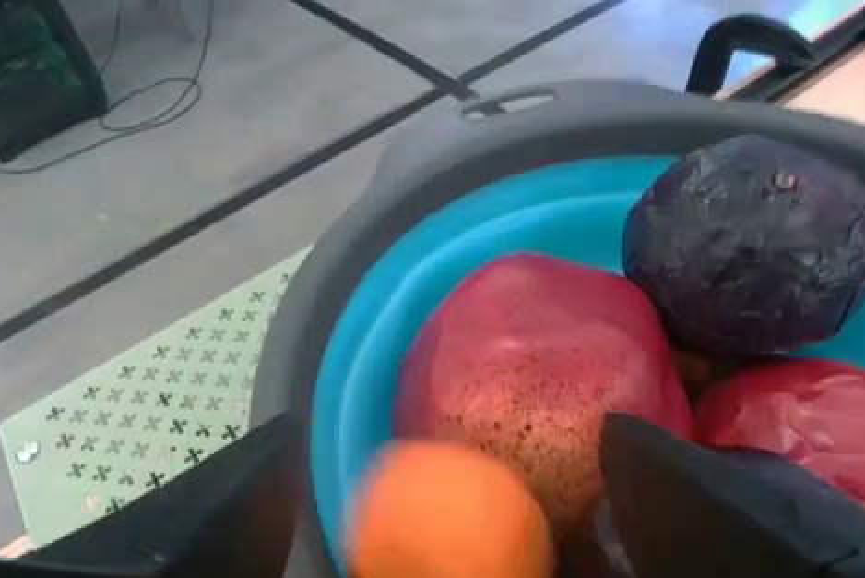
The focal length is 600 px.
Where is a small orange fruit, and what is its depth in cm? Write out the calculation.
Pixel: (449, 529)
Edge pixels: (347, 550), (554, 550)
Span in the image = 554 − 347 = 207 px
True span ≈ 4.2 cm
Depth = focal length × true span ÷ span in the image = 600 × 4.2 ÷ 207 = 12.2 cm
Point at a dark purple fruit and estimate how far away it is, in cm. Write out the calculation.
Pixel: (760, 233)
Edge pixels: (667, 170), (842, 324)
Span in the image = √((842 − 667)² + (324 − 170)²) = 233 px
True span ≈ 6.0 cm
Depth = focal length × true span ÷ span in the image = 600 × 6.0 ÷ 233 = 15.5 cm
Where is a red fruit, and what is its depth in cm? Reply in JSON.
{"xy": [821, 412], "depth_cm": 14.2}
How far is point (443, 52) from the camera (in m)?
2.59
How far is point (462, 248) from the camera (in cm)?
19.5
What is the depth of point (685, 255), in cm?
15.6
